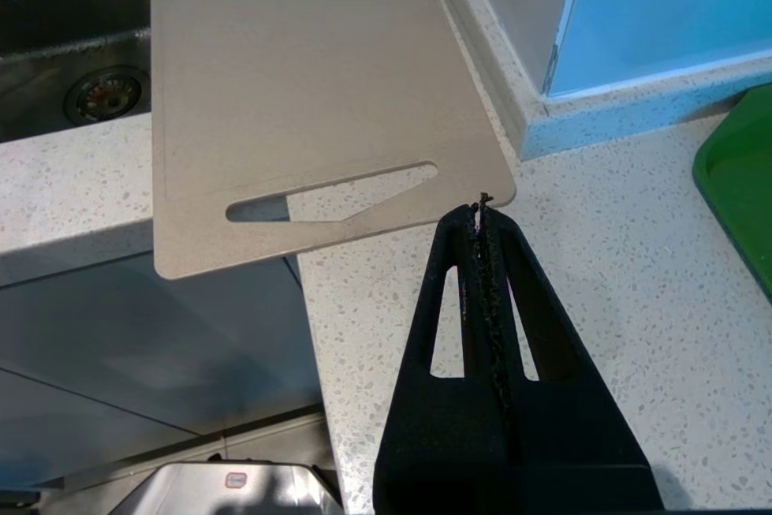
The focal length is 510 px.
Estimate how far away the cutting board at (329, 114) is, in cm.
39.0
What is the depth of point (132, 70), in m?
0.704
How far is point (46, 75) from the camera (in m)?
0.699
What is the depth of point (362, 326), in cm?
31.4
